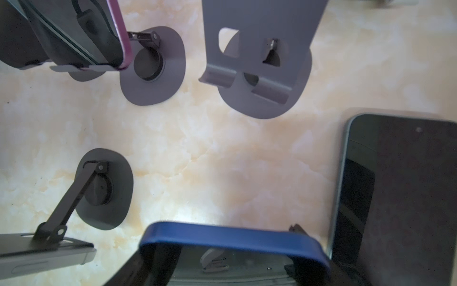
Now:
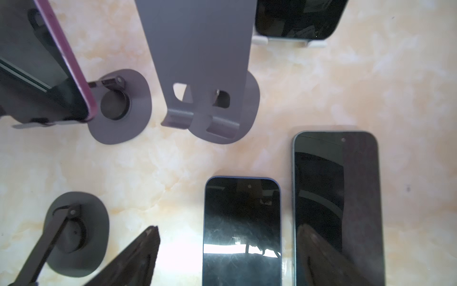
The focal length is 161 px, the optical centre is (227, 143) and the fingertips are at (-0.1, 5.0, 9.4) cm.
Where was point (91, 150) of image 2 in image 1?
[121, 109]
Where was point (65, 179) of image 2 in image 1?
[96, 135]
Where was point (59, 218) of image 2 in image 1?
[88, 171]
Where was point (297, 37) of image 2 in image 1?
out of view
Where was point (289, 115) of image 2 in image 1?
[346, 94]
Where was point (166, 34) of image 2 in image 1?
out of view
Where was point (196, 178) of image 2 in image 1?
[225, 152]
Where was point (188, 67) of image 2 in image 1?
[242, 9]
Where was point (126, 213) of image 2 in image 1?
[150, 177]
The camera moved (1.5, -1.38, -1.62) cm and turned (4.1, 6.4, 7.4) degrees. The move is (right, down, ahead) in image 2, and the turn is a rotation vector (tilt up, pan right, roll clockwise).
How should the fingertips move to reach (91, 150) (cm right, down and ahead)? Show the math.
Match in image 1: (121, 109)
Lens distortion: small, but non-square pixels can throw off triangulation
Estimated depth ~ 18.5 cm
Right of the camera = (x - centre x) * depth / focal length = (91 - 227) * 18.5 / 161 = -15.6 cm
Down from the camera = (y - centre y) * depth / focal length = (150 - 143) * 18.5 / 161 = 0.8 cm
Offset = (right, down, depth) - fingertips = (-15.6, 0.8, 18.5) - (-0.1, 5.0, 9.4) = (-15.5, -4.2, 9.1) cm
Is that point where the fingertips would close? no
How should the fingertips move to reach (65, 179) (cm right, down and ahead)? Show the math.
Match in image 1: (96, 135)
Lens distortion: small, but non-square pixels can throw off triangulation
Estimated depth ~ 18.6 cm
Right of the camera ~ -18.8 cm
Down from the camera ~ 3.9 cm
Offset = (right, down, depth) - fingertips = (-18.8, 3.9, 18.6) - (-0.1, 5.0, 9.4) = (-18.7, -1.1, 9.2) cm
Is that point where the fingertips would close? no
